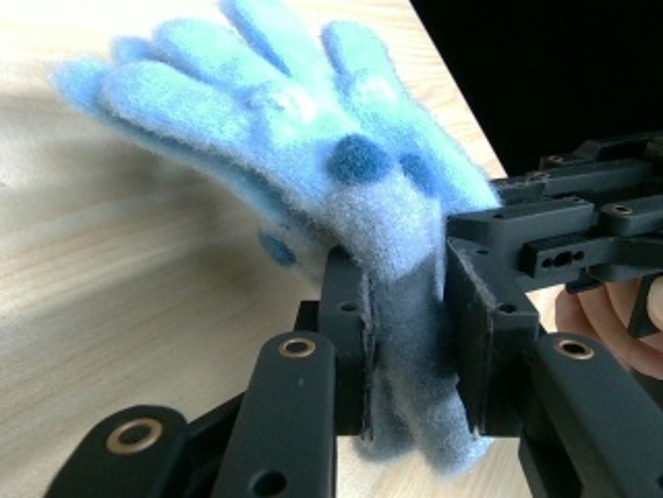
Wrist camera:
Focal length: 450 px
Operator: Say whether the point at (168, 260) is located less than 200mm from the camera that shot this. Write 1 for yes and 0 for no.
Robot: 1
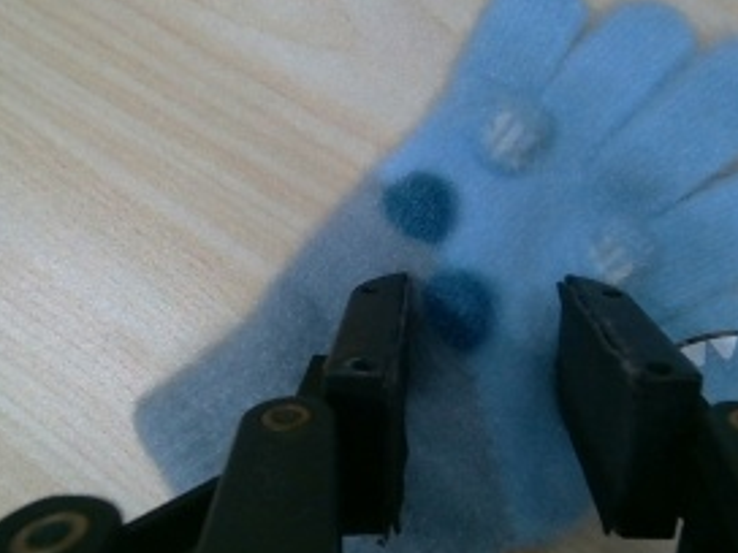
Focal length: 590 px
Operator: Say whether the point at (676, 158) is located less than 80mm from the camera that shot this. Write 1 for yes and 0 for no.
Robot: 0
